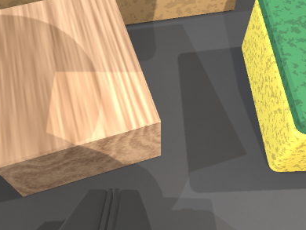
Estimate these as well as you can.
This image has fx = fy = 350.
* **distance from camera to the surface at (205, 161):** 13.1 centimetres
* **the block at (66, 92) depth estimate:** 11.5 centimetres
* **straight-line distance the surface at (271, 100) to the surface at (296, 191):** 3.4 centimetres
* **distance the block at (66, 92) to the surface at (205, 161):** 5.7 centimetres
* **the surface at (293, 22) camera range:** 11.7 centimetres
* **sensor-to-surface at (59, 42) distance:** 12.5 centimetres
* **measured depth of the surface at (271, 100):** 12.2 centimetres
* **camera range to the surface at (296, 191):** 12.5 centimetres
